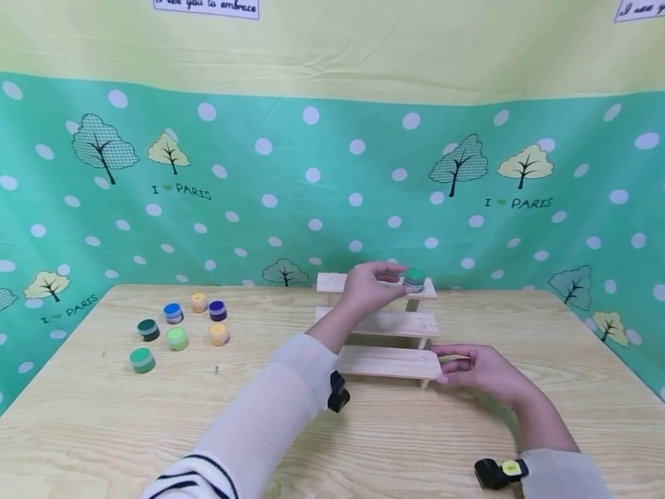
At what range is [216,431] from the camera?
28.2 centimetres

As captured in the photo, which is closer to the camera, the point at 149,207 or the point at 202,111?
the point at 202,111

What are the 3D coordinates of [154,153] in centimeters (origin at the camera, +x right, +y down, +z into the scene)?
(-30.6, -18.3, 52.8)

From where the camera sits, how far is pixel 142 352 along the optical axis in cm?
51.7

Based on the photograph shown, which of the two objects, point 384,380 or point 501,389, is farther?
point 384,380

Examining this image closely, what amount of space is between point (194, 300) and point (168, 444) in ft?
0.940

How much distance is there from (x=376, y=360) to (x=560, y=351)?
14.16 inches

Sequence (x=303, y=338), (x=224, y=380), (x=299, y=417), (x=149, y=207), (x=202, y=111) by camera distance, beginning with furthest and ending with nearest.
(x=149, y=207) → (x=224, y=380) → (x=202, y=111) → (x=303, y=338) → (x=299, y=417)

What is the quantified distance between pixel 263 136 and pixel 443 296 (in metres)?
0.534

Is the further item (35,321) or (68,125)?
(35,321)

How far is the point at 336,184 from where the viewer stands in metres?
0.570

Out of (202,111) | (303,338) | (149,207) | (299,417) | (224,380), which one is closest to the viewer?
(299,417)

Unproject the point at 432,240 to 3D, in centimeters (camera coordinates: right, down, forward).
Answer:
(19.8, -2.0, 66.7)

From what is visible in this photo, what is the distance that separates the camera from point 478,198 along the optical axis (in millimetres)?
630

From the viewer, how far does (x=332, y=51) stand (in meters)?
0.456

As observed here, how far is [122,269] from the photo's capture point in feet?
2.226

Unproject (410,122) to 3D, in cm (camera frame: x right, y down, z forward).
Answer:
(12.0, -21.9, 52.1)

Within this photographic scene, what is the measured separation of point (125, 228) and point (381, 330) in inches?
20.93

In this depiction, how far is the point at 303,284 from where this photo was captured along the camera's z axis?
730 mm

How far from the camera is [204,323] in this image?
620 mm

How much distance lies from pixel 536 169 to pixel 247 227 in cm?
51.7

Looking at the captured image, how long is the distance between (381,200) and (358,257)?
13.0cm

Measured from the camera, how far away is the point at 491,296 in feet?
2.430
